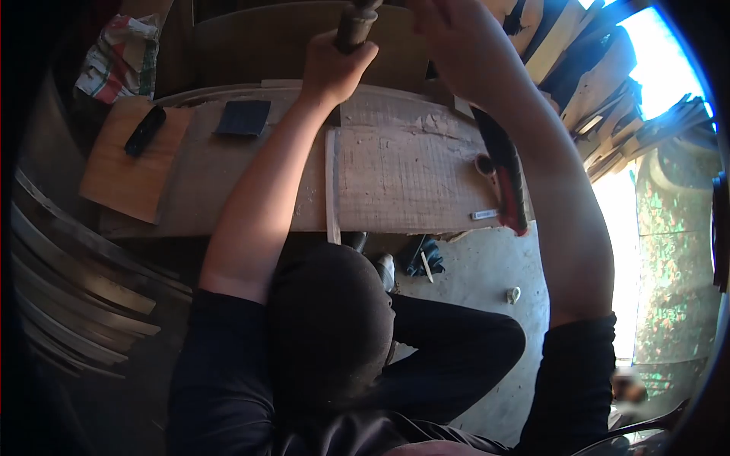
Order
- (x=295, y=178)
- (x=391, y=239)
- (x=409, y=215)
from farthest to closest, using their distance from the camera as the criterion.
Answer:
(x=391, y=239) → (x=409, y=215) → (x=295, y=178)

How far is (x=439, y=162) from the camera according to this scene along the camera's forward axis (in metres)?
0.487

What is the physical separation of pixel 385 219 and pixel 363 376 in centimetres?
28.1

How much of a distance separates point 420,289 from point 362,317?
59.9 cm

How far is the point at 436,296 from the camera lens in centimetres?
79.9

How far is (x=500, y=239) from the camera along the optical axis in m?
0.943

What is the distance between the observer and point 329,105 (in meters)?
0.252

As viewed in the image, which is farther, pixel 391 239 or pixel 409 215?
pixel 391 239

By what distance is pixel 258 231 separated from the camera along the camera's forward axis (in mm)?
225

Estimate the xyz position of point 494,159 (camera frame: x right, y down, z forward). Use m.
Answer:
(0.126, -0.074, 0.210)

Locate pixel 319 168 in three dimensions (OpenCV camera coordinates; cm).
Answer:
(-9.2, -11.2, 39.9)

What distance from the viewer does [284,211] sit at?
0.838 feet

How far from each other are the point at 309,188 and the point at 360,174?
0.318 feet

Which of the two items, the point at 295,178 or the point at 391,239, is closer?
the point at 295,178

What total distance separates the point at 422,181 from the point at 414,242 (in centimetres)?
34.4

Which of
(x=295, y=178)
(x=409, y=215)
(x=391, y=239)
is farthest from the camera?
(x=391, y=239)

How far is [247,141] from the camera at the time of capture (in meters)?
0.363

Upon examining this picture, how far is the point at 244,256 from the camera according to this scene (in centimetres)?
21.4

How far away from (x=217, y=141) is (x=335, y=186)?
249 mm

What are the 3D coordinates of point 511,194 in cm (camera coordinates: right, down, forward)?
(15.4, -4.1, 22.4)

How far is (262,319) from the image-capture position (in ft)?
0.673

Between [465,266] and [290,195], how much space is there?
77.0 centimetres
